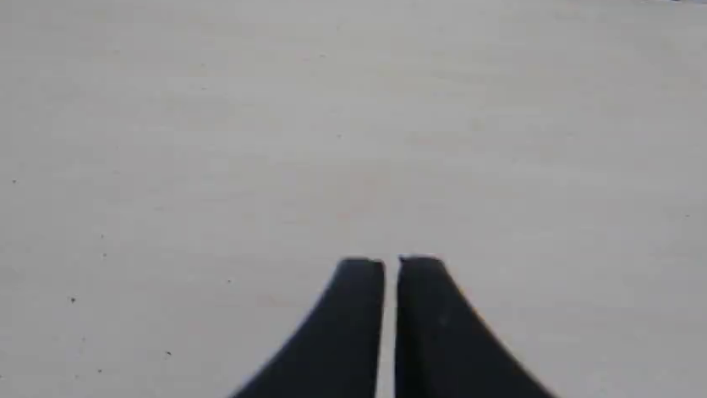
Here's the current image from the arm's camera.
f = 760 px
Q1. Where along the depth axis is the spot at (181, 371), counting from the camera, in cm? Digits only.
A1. 31.6

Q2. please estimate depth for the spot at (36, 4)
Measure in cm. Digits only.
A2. 55.2

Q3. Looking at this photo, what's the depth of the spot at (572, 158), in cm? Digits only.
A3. 46.2

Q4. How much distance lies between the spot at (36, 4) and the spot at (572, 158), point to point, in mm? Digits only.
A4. 394

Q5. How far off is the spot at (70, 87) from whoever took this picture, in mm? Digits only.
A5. 470

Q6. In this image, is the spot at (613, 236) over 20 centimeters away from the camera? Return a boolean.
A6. True

